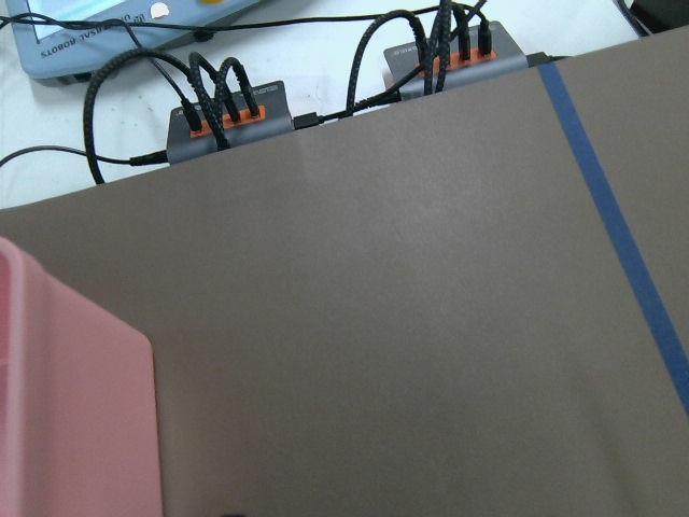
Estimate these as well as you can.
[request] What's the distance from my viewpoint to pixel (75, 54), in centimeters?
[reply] 40.2cm or so.
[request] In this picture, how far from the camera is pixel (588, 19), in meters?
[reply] Around 0.398m.
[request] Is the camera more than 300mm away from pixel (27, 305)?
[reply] no
